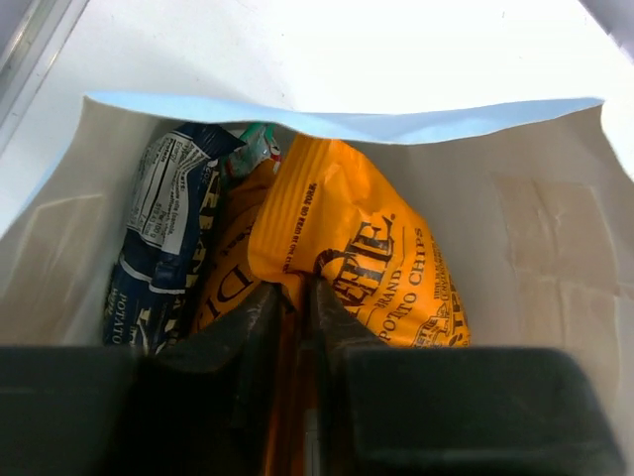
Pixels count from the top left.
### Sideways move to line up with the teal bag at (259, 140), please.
2.4 centimetres left.

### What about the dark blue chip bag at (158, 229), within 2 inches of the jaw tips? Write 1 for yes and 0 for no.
0

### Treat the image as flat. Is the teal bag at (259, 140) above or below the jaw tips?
Above.

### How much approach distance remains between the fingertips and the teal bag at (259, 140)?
10.5 centimetres.

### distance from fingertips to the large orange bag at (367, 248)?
3.6 centimetres.

